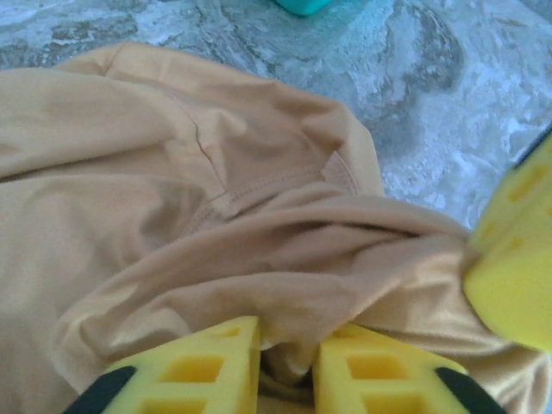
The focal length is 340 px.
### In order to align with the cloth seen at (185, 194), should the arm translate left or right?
Left

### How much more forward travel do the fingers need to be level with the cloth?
7.7 centimeters

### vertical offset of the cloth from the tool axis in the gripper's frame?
0.8 centimeters up

